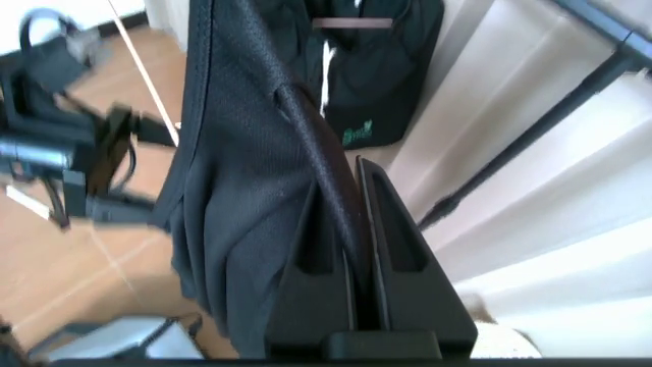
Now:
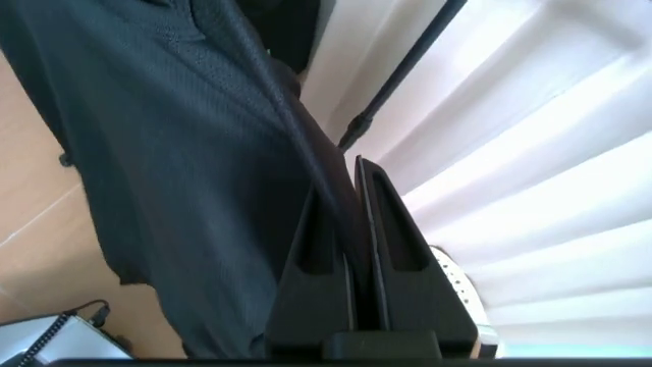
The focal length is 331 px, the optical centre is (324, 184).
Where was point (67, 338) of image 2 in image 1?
[168, 340]
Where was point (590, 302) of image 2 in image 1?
out of view
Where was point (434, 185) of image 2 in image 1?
[523, 268]
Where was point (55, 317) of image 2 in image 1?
[163, 319]
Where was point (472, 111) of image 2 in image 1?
[571, 203]
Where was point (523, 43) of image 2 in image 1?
[634, 146]
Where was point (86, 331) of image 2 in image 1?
[182, 338]
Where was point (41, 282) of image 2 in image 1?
[156, 286]
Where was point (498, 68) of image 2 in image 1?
[604, 166]
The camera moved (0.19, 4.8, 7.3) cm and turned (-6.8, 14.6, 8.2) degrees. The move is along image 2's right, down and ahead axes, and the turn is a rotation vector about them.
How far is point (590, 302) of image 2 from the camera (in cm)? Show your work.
Match in image 1: out of view, so can't triangulate
Estimated depth ≈ 95.4 cm
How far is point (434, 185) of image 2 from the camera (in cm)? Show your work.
Match in image 1: (523, 268)
Lens distortion: small
Without the rotation = (523, 268) rotated by (6.8, -14.6, -8.2) degrees = (425, 201)
Shift in y = 201 - 185 = 16 px
Pixels from centre = 201 - 184 = 17 px
Depth = (focal length × move down - pixels from centre × move ahead) / shift = (331 × 4.8 - 17 × 7.3) / 16 = (1588.8 - 124.1) / 16 = 1464.7 / 16 = 91.5 cm
